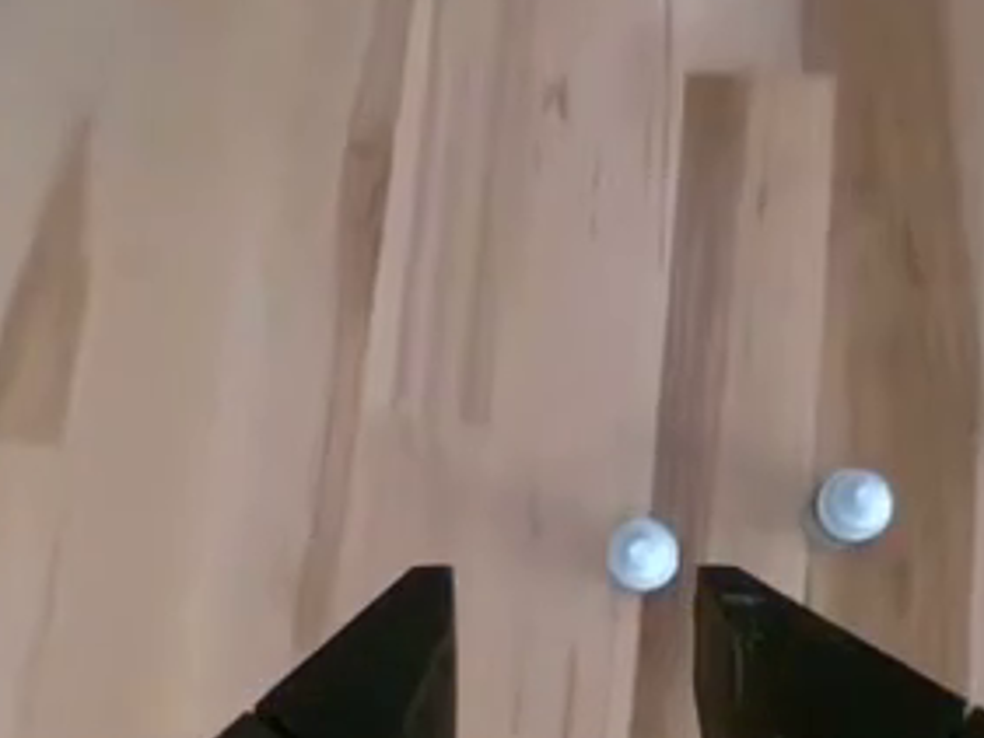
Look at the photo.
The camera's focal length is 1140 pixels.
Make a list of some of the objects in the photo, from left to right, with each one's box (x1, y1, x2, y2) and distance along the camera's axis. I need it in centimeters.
small white bottle: [609, 518, 683, 595], 28.2 cm
small white bottle: [812, 469, 896, 546], 27.7 cm

